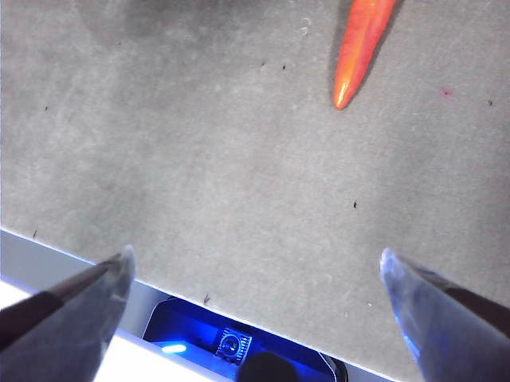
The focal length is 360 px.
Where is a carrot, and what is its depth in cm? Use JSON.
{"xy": [369, 16], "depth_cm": 33.6}
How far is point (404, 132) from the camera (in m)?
0.332
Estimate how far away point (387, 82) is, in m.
0.347
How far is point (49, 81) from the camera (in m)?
0.453
